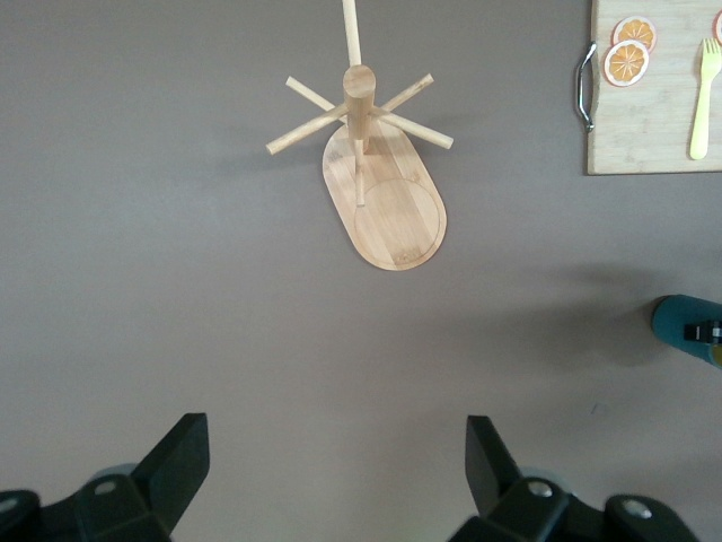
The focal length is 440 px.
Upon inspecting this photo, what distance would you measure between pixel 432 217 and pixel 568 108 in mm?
243

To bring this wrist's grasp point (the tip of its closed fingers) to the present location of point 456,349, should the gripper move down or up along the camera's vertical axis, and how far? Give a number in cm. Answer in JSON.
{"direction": "down", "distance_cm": 4.7}

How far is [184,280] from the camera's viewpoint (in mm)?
626

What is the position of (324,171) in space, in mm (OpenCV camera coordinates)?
(-55, -144, 603)

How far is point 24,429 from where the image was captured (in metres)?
0.649

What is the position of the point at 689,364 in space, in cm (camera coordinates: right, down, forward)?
(49.6, 13.5, 66.0)

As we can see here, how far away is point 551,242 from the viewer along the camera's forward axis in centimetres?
63.2

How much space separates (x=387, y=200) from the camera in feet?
2.000

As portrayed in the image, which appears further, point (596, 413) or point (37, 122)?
point (596, 413)

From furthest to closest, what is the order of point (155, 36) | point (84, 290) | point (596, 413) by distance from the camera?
point (596, 413) → point (84, 290) → point (155, 36)

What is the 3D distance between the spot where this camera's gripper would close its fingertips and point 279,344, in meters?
0.493

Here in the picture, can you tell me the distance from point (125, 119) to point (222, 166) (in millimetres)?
146

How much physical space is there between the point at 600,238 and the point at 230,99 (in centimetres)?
56.1

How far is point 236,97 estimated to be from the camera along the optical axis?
59.6 centimetres

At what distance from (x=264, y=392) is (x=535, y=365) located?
407 mm

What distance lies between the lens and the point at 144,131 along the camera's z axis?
0.599 metres

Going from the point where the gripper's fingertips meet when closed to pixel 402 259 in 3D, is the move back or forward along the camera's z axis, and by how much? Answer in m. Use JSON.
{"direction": "forward", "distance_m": 0.457}

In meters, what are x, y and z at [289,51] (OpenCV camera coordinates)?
(-0.102, -0.304, 0.591)

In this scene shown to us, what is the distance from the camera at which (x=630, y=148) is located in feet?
1.973

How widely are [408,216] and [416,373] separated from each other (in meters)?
0.232

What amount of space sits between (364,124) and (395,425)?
449mm

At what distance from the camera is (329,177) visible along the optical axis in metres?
0.605

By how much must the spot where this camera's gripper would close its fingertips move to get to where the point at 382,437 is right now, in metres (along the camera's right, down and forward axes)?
(0.039, 0.184, 0.500)

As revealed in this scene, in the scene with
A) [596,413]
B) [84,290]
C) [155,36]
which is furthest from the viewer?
[596,413]

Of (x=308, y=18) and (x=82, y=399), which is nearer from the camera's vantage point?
(x=308, y=18)

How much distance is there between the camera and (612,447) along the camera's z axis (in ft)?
2.212
